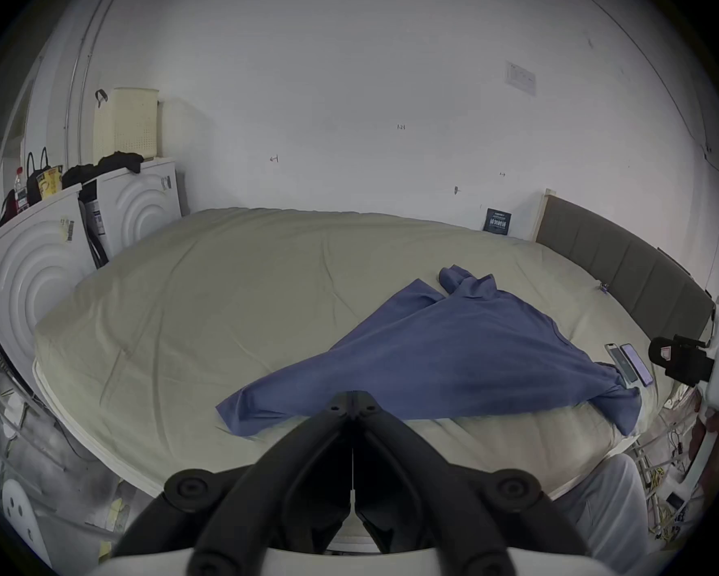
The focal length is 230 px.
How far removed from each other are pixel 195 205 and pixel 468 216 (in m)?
1.669

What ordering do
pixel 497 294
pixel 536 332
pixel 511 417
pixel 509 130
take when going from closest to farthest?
pixel 511 417 → pixel 536 332 → pixel 497 294 → pixel 509 130

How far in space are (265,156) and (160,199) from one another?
62.5 cm

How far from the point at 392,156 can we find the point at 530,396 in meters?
1.149

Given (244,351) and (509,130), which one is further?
(509,130)

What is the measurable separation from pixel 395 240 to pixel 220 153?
1121 millimetres

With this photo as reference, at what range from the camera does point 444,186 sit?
1.120 m

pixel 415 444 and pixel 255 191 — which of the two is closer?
pixel 415 444

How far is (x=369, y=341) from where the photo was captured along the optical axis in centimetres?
34.4

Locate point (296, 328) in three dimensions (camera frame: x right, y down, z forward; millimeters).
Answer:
(-106, 69, 377)

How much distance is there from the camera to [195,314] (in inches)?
14.73

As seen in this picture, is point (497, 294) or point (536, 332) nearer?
point (536, 332)

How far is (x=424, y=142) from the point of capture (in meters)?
1.004

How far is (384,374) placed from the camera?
0.297 m

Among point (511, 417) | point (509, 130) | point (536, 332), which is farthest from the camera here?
point (509, 130)

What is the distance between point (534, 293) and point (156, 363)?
904 mm

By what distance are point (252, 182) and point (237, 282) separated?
3.016 ft

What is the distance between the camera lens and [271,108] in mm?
907

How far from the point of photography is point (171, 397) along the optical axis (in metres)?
0.223

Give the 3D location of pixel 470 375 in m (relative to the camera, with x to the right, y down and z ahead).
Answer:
(0.166, 0.130, 0.303)

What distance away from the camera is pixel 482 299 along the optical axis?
1.564 ft

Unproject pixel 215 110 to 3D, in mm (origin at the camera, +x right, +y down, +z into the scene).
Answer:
(-799, -1013, 872)

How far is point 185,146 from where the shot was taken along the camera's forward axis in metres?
0.961
